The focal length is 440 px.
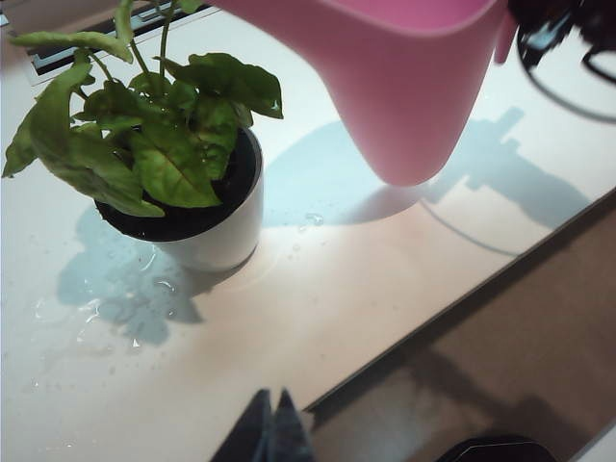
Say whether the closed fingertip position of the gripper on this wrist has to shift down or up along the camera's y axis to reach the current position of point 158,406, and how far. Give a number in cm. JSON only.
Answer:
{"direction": "down", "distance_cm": 11.8}

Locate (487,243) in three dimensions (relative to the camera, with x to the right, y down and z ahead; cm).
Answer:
(18.4, 1.3, 47.1)

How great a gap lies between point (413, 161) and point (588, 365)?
490 mm

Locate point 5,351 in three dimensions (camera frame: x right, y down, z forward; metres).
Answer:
(-0.297, 0.114, 0.417)

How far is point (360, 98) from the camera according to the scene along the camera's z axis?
0.316 meters

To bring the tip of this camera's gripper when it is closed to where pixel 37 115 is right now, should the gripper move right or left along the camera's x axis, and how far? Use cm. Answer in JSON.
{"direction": "left", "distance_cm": 12.8}

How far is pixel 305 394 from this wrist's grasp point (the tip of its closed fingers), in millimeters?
320

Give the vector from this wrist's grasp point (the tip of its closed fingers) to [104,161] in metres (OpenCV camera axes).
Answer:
(-0.092, -0.072, 0.114)

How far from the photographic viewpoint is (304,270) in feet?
1.499

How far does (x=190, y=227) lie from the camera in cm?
33.6

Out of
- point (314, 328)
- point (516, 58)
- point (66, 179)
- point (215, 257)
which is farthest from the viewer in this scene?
point (516, 58)

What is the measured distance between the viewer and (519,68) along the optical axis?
606 millimetres

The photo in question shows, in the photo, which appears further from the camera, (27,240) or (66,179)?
(27,240)

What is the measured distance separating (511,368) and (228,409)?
0.457 m

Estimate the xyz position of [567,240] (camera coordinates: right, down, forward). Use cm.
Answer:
(38.1, 1.2, 66.7)

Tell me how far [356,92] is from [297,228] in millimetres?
203

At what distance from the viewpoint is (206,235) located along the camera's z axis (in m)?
0.341

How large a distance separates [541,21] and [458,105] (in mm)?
80

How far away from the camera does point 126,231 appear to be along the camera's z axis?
33.6cm

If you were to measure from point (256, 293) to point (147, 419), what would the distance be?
0.147 metres

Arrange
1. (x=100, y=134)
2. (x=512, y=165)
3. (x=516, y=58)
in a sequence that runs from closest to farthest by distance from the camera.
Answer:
(x=100, y=134), (x=512, y=165), (x=516, y=58)

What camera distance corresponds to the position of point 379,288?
44.6 cm

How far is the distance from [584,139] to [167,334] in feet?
1.754

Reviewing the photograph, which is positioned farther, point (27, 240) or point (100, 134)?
point (27, 240)

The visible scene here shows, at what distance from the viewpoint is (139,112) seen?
10.51 inches

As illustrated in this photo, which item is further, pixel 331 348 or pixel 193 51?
pixel 193 51

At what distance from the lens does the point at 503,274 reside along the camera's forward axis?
1.935 feet
